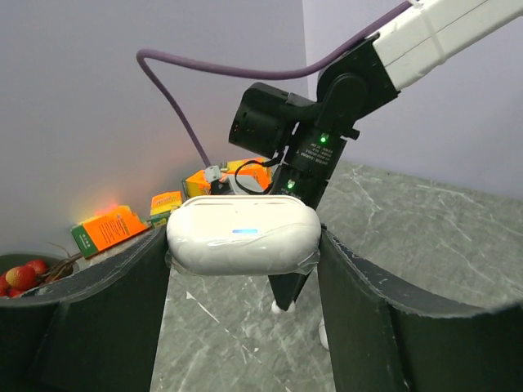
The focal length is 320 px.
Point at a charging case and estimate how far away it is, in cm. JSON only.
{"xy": [231, 234], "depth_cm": 12.7}
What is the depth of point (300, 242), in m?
0.129
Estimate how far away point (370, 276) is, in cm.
9.1
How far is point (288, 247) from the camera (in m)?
0.128
